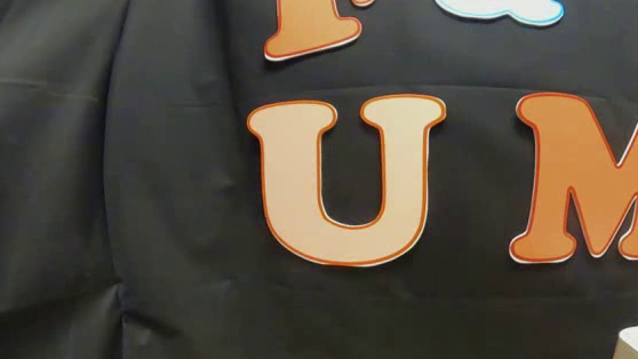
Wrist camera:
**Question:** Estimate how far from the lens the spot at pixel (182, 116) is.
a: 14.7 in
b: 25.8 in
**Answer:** b: 25.8 in

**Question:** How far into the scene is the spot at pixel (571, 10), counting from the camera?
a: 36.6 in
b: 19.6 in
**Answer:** b: 19.6 in

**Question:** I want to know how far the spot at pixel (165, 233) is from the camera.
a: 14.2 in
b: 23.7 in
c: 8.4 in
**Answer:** b: 23.7 in

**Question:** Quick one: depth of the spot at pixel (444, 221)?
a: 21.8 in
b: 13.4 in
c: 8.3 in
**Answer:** a: 21.8 in

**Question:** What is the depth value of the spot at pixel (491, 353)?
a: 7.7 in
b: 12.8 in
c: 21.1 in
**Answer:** c: 21.1 in

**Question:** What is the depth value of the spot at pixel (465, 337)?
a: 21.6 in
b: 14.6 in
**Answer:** a: 21.6 in

